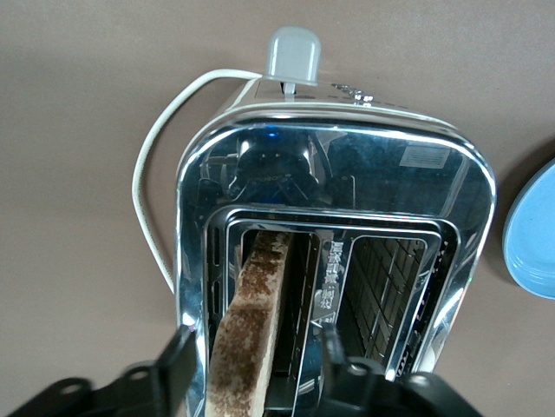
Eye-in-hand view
(1) Which way does the toaster need to move relative to the camera to reach the blue plate located at x=529, y=234, farther or closer?
Options: closer | farther
Solution: farther
(2) Would the gripper be moving toward the blue plate located at x=529, y=234 if it traveled left?
Options: Yes | No
Solution: No
(3) Left or right: which way does the toaster travel to reach the blue plate located at x=529, y=234 in this shot?
Options: left | right
Solution: right
